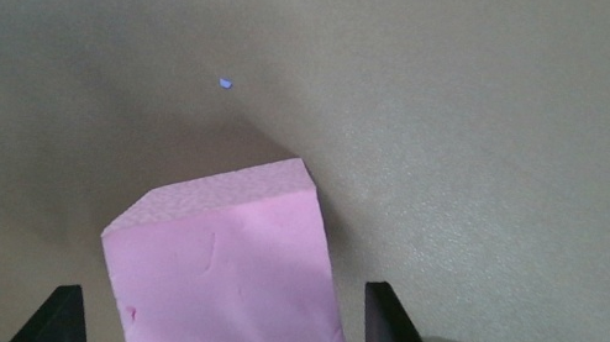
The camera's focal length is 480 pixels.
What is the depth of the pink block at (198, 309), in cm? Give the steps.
Physical size ≈ 5.8 cm
Edge pixels: (123, 325), (331, 282)
Size in pixels = √((331 − 123)² + (325 − 282)²) = 212 px
Depth = focal length × physical size / size in pixels = 480 × 5.8 / 212 = 13.1 cm
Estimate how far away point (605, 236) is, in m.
0.18
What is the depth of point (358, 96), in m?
0.18
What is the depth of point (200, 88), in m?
0.19
